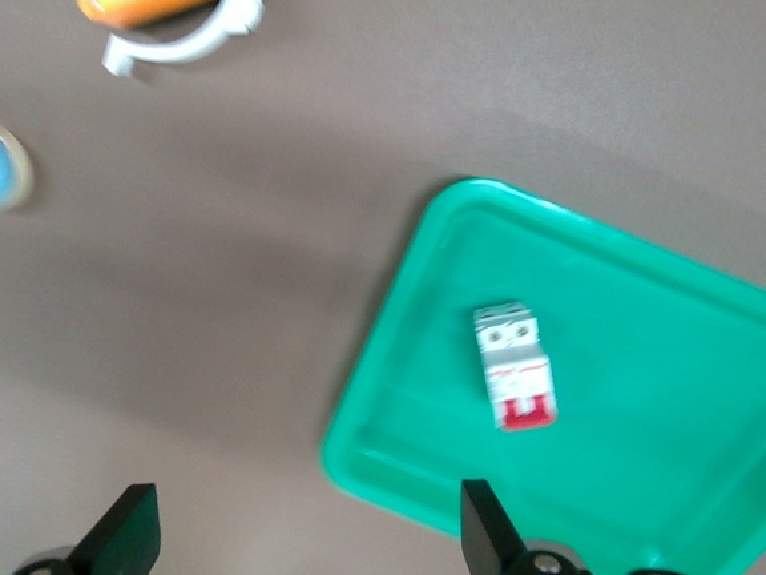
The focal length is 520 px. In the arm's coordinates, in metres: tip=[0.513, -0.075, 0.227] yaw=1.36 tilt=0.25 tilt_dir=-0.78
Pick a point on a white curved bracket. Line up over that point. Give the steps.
White curved bracket: at (238, 13)
Where the gripper would land: (368, 284)
Offset right in the image ≈ -0.079 m
Offset up in the image ≈ 0.176 m
Image right, in the arm's axes = (cos(yaw), sin(yaw)) = (cos(1.36), sin(1.36)) = (0.209, 0.978)
Image up, in the arm's axes = (-sin(yaw), cos(yaw)) = (-0.978, 0.209)
Move = offset right * image right + offset up * image up = -0.079 * (0.209, 0.978) + 0.176 * (-0.978, 0.209) = (-0.189, -0.040) m
Goal = tip + move = (0.513, -0.075) + (-0.189, -0.040) = (0.324, -0.115) m
Distance to move = sqrt((-0.189)^2 + (-0.040)^2) = 0.193 m
Lined up to begin with (within 0.02 m)? 0.193 >= 0.02, so no
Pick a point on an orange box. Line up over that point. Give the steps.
Orange box: at (120, 4)
Where the gripper would land: (368, 284)
Offset right in the image ≈ -0.131 m
Offset up in the image ≈ 0.174 m
Image right, in the arm's axes = (cos(yaw), sin(yaw)) = (cos(1.36), sin(1.36)) = (0.209, 0.978)
Image up, in the arm's axes = (-sin(yaw), cos(yaw)) = (-0.978, 0.209)
Move = offset right * image right + offset up * image up = -0.131 * (0.209, 0.978) + 0.174 * (-0.978, 0.209) = (-0.198, -0.092) m
Goal = tip + move = (0.513, -0.075) + (-0.198, -0.092) = (0.315, -0.167) m
Distance to move = sqrt((-0.198)^2 + (-0.092)^2) = 0.218 m
Lined up to begin with (within 0.02 m)? 0.218 >= 0.02, so no
